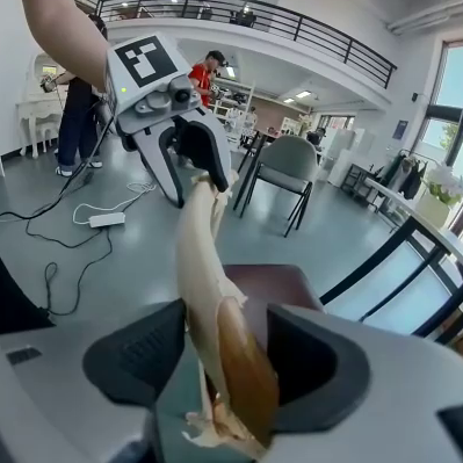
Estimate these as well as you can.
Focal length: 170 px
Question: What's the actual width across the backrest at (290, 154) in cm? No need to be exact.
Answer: Something like 27 cm.

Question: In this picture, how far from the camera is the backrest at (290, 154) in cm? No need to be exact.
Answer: The depth is 116 cm.

